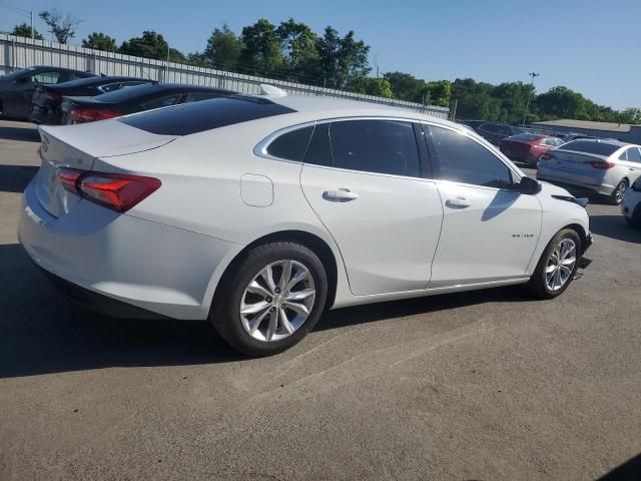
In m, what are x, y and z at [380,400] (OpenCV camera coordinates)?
(0.34, 0.92, 3.42)

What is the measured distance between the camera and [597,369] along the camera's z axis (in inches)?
166

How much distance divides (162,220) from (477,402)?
2.09 m

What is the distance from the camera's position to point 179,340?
391 cm

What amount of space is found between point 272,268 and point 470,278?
1.87 meters

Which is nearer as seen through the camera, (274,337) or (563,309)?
(274,337)

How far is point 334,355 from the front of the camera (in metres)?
3.94

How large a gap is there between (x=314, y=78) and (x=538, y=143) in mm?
31864

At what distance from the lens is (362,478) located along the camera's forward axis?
272 centimetres

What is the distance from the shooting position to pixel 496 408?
11.4ft

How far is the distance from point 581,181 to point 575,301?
8753 millimetres

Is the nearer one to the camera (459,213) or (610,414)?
(610,414)

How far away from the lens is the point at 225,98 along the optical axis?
451cm

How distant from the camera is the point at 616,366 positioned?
14.1 ft

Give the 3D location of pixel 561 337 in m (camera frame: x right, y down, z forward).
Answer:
(1.91, 0.77, 4.73)

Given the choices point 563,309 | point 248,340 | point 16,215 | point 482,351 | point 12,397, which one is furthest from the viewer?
point 16,215

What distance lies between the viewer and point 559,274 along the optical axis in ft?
18.5

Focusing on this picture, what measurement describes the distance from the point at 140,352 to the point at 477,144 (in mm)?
3013

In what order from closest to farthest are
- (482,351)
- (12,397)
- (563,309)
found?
1. (12,397)
2. (482,351)
3. (563,309)

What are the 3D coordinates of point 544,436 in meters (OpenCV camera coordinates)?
(1.22, 1.06, 3.24)

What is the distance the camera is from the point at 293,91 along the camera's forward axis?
94.1ft

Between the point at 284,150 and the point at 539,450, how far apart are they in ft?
7.33
